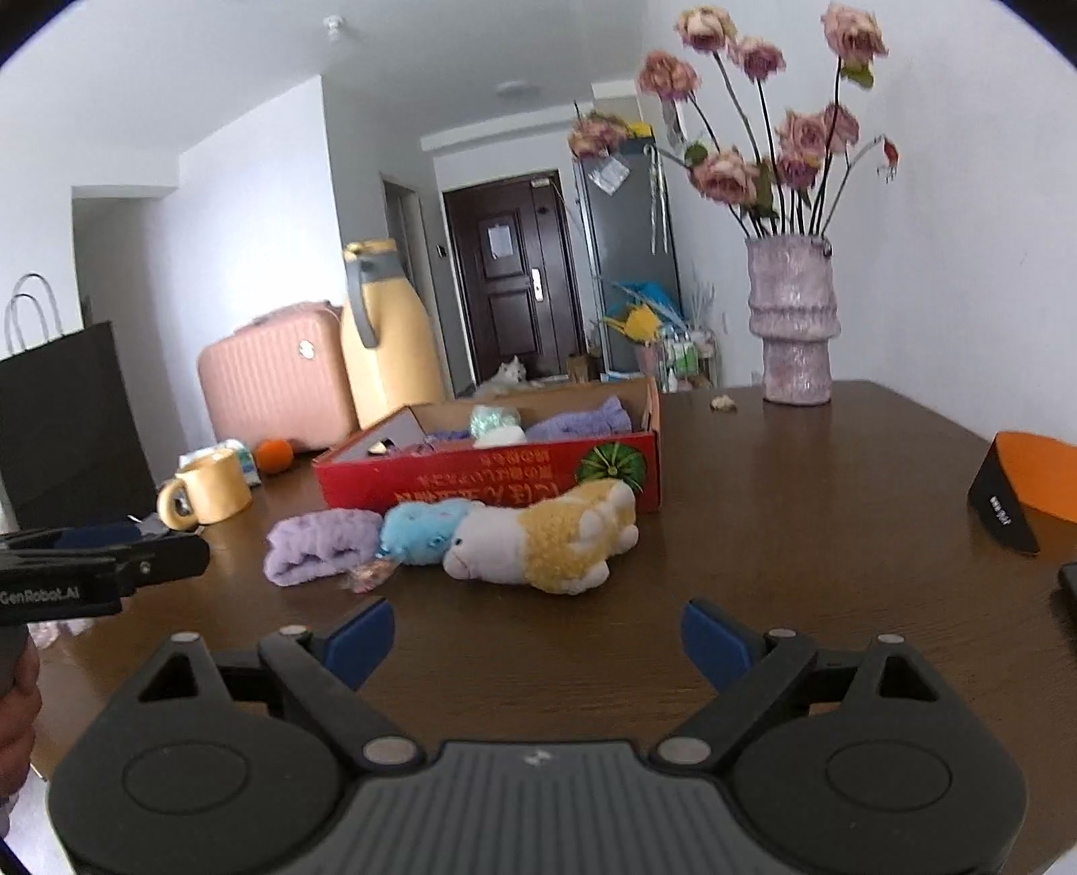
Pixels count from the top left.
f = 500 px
Q1. Suppose wrapping paper unrolled sideways across the frame reached the yellow-and-white plush near (555, 545) first and the yellow mug near (215, 487) second. Which edge, right or left, did it start at?
A1. right

Q2. Dragging the mouse pointer from the yellow-and-white plush near (555, 545) to the yellow mug near (215, 487) in this image, which way would it move, left or right?
A2. left

Q3. The vase near (791, 271) would end up on which side, left or right, if the picture were turned through 180°?
A3. left

Q4. If you ran np.flipud on the photo, which side would the purple cloth near (327, 542) appear on, right or left?
A4. left

